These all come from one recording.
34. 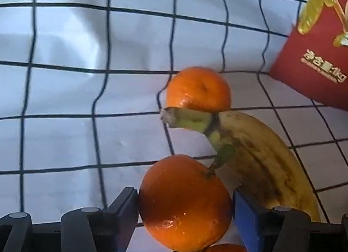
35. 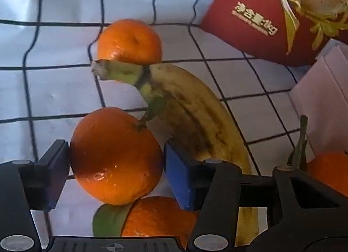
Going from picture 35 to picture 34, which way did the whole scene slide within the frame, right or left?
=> right
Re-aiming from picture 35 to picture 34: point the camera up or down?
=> up
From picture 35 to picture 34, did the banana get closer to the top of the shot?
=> no
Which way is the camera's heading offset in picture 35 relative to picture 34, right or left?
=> right
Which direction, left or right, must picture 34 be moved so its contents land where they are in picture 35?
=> left
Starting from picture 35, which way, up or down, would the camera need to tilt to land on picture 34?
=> up
